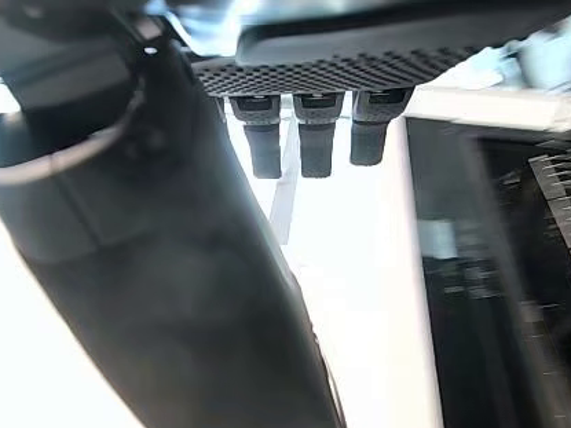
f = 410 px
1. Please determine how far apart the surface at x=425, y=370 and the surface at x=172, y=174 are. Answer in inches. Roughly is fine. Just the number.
14
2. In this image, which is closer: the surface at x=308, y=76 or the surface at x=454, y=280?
surface at x=308, y=76
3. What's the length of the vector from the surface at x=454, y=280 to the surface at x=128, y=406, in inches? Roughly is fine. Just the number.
18
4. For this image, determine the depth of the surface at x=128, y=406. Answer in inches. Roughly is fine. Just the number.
3
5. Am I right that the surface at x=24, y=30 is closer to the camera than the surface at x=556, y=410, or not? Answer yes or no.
Yes.
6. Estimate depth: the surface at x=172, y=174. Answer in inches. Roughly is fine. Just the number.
2
